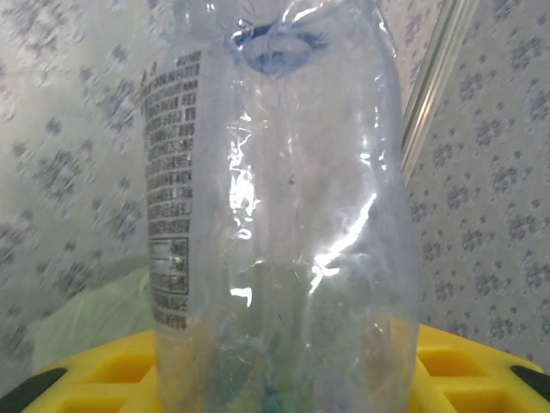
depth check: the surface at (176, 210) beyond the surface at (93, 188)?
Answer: no
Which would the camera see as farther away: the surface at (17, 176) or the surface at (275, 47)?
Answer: the surface at (17, 176)
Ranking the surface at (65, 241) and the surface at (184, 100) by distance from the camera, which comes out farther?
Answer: the surface at (65, 241)
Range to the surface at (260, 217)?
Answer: 61mm
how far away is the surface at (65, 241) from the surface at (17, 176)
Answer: 83mm
